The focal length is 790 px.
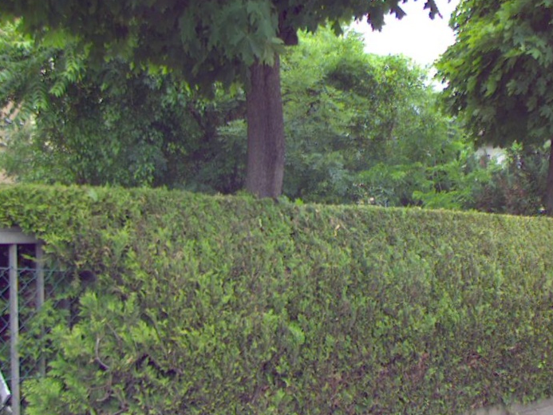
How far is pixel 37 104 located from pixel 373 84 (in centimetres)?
527

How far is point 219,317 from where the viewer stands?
4056mm

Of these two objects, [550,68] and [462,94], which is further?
[462,94]

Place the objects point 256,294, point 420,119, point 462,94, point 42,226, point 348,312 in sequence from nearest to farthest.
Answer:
point 42,226, point 256,294, point 348,312, point 462,94, point 420,119

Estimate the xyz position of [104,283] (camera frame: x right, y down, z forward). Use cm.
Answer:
(-81, 35, 366)

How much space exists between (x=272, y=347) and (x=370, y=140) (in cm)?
983

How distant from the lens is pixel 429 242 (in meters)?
5.58

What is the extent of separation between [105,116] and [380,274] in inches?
340

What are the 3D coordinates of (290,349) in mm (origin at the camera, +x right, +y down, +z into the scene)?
(79, 773, 4471)

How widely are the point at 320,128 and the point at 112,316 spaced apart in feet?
27.5

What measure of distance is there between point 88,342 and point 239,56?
59.9 inches

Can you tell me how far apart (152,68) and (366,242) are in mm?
1801

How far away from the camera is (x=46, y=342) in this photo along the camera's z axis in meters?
3.54

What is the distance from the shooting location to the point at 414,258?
537cm

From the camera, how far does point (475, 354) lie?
6.04 meters

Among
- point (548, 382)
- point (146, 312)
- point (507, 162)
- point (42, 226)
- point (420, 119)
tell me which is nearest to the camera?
point (42, 226)

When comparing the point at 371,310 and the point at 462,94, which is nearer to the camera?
the point at 371,310

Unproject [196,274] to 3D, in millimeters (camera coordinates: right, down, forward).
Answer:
(-404, 324, 3954)

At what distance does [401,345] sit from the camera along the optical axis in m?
5.24

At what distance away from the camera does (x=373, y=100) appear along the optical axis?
13054mm

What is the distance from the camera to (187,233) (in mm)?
3989

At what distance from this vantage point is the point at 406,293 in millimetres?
5279

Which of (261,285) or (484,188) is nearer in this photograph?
(261,285)
